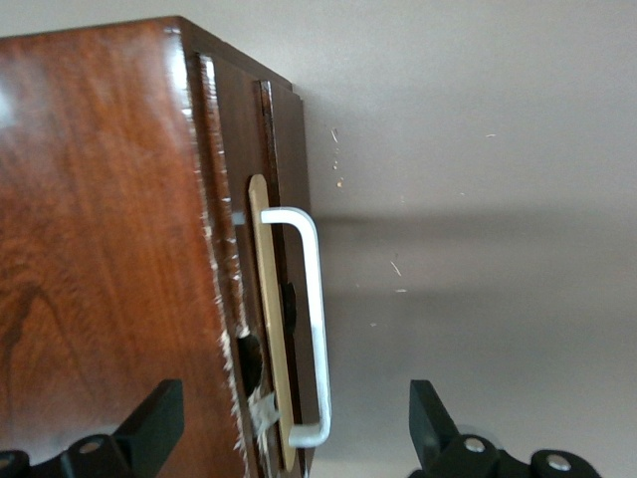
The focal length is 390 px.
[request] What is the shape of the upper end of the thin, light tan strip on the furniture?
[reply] It is rounded.
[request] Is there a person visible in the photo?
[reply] No, there is not.
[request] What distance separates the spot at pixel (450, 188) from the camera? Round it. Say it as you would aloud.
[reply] thirty-six centimetres
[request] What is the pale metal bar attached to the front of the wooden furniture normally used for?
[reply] It is normally used as a grip for pulling a door or drawer open.
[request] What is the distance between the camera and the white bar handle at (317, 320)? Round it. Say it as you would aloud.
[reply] twenty-four centimetres
